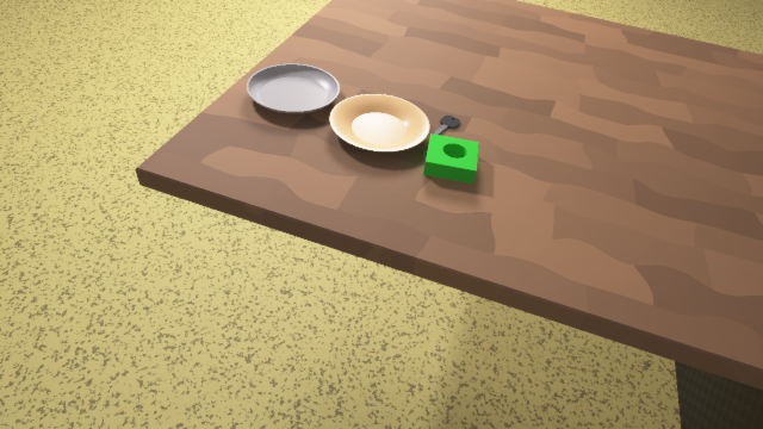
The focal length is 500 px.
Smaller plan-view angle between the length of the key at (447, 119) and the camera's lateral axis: 54°
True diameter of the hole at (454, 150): 3.2 cm
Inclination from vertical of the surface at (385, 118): 88°
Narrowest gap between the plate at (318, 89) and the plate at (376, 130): 1.0 cm
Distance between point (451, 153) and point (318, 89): 23.8 cm
